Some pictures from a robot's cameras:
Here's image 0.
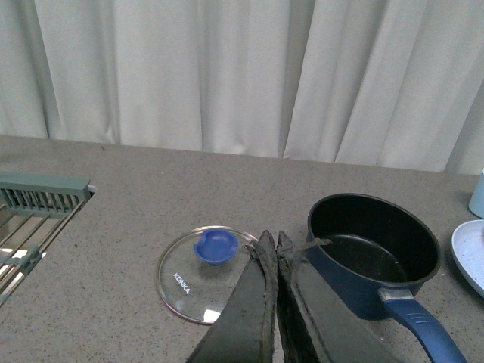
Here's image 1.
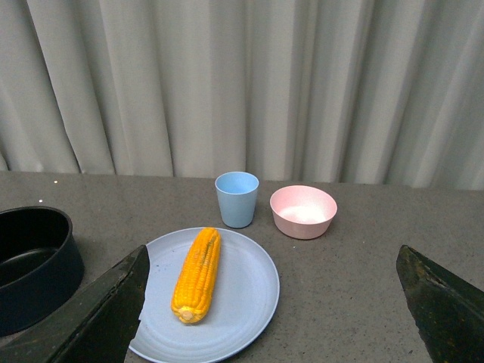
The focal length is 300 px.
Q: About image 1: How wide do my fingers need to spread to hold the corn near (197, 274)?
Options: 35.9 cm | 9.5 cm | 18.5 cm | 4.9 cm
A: 4.9 cm
